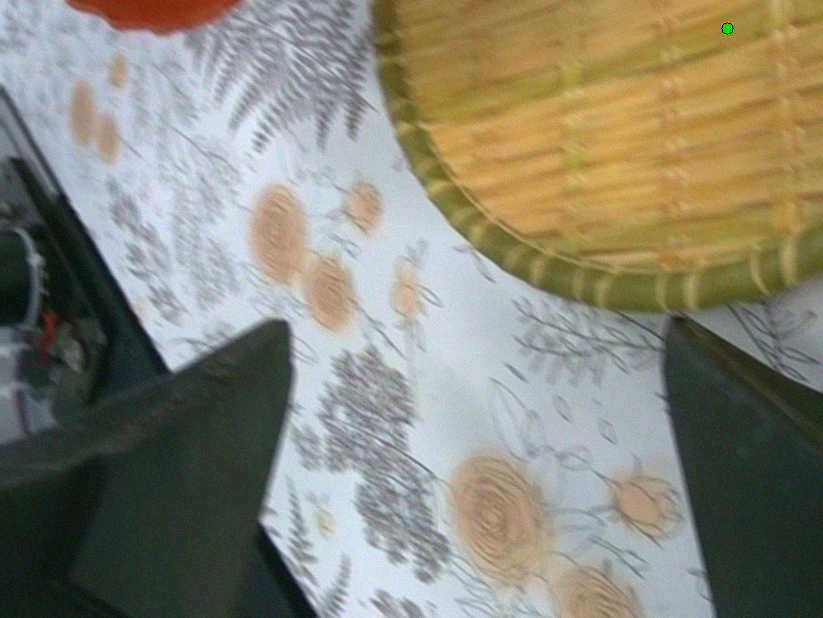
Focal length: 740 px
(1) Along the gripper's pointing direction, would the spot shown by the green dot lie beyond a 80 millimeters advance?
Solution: No.
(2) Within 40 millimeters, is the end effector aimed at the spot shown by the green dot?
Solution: No.
